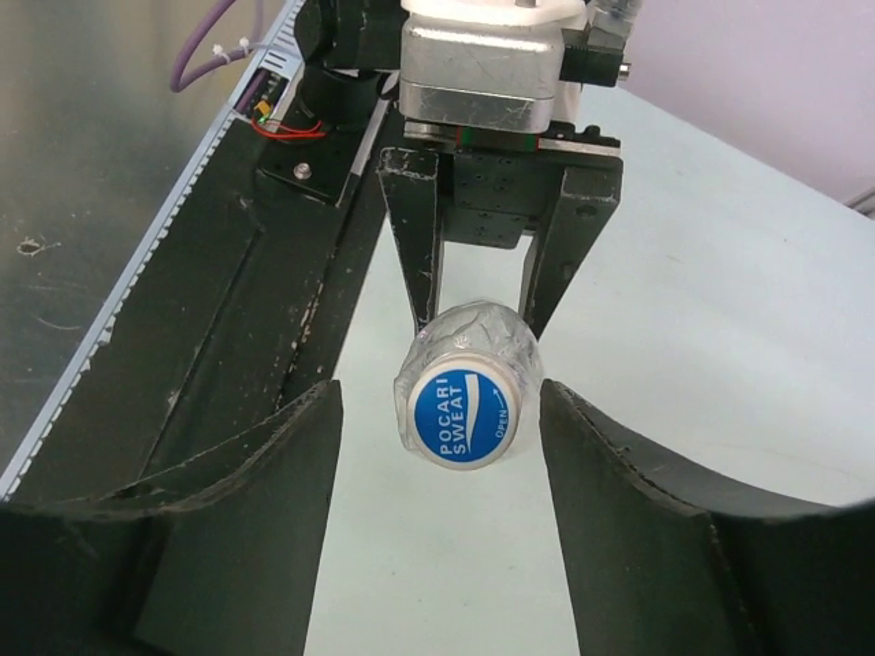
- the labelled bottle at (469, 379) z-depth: 14.0 centimeters.
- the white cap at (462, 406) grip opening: 3.0 centimeters.
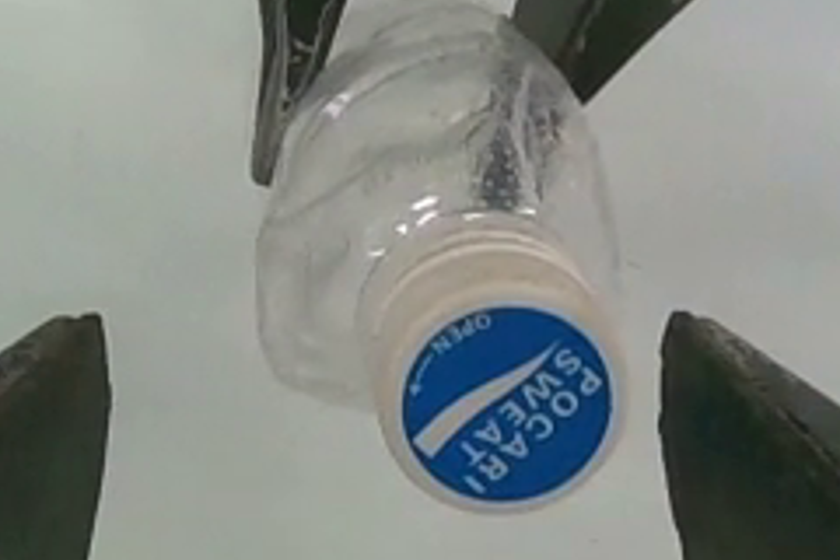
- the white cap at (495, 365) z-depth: 15.5 centimeters.
